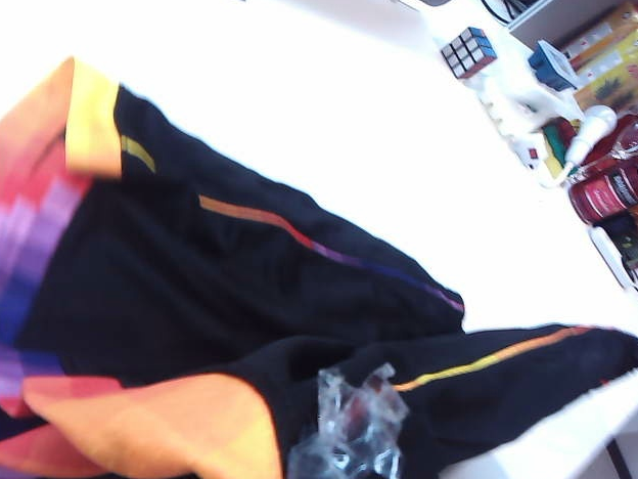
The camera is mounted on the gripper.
* **more remote of the surface at 556,124 and the surface at 370,45:** The surface at 556,124
* **depth reading for the surface at 89,44:** 351 mm
* **straight-line distance the surface at 370,45 to the surface at 578,260:** 522 mm
* **the surface at 202,117 distance to camera:** 393 mm
